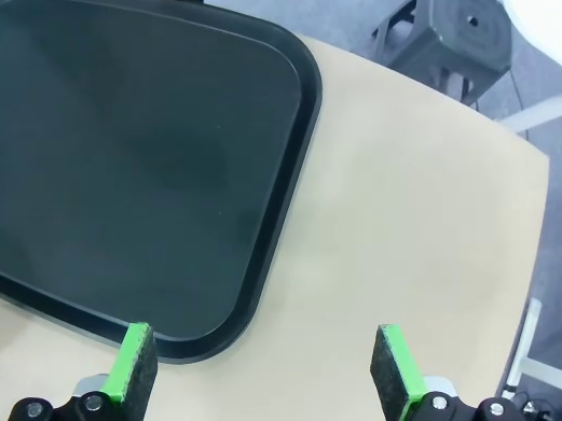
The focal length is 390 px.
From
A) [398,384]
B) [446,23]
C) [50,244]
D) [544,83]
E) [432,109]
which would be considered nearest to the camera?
[398,384]

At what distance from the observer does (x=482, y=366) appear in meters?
0.296

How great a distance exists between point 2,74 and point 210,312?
271 mm

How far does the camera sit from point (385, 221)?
0.295 meters

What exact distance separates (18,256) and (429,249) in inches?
12.86

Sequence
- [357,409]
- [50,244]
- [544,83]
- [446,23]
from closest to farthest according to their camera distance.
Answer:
[50,244] < [357,409] < [446,23] < [544,83]

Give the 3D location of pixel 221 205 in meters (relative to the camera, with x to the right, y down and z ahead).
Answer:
(-0.042, -0.004, 0.277)

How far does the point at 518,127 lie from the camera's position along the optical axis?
0.709 m

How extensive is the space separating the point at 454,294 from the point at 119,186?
0.279m

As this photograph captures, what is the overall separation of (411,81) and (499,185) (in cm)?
12.2

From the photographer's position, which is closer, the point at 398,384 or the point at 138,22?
the point at 398,384

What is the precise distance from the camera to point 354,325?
0.285 m

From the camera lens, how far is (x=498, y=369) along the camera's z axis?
29.8 centimetres

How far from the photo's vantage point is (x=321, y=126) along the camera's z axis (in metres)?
0.295

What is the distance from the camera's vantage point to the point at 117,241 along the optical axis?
265mm

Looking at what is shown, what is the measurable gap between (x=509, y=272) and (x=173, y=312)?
288mm

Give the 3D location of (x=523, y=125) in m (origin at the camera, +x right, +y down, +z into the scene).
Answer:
(0.507, -0.185, 0.694)

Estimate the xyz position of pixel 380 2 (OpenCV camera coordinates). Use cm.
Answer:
(34.6, -72.8, 119.7)

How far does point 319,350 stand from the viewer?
0.919ft

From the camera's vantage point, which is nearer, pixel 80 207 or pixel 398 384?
pixel 398 384

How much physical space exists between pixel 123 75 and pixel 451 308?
1.064ft

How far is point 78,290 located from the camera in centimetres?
25.8

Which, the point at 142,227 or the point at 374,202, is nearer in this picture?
the point at 142,227
